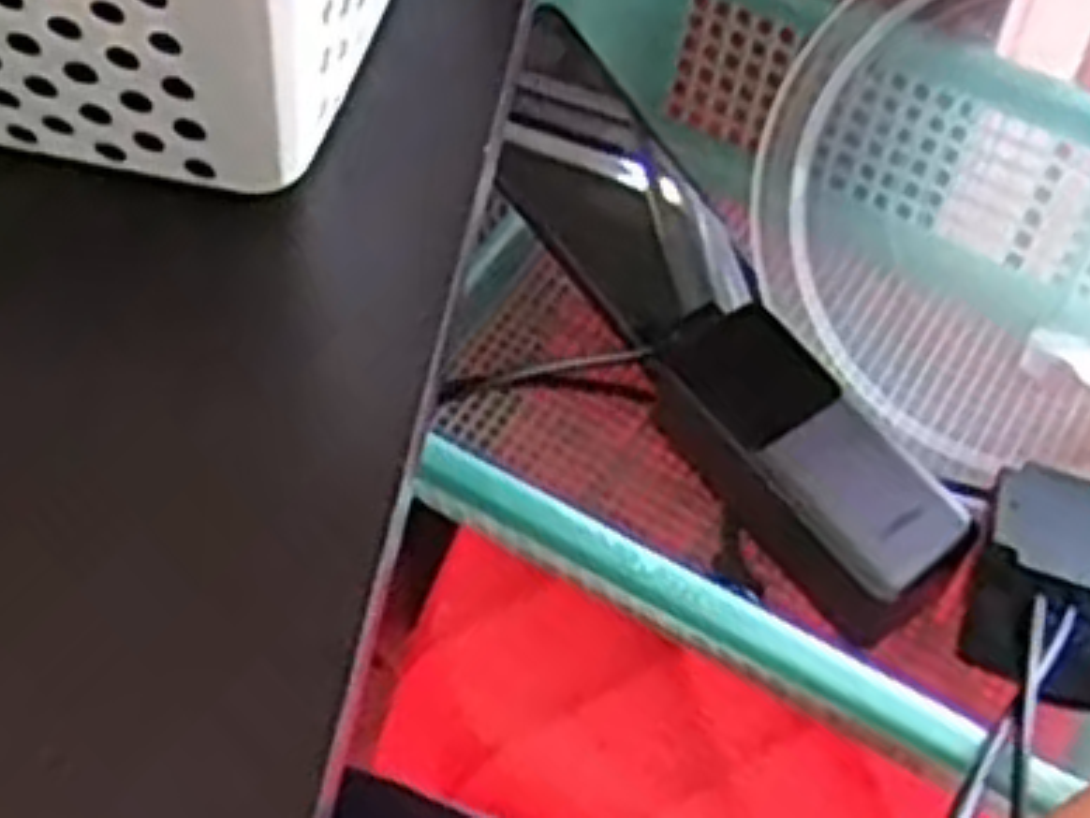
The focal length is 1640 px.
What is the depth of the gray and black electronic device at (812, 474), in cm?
64.5
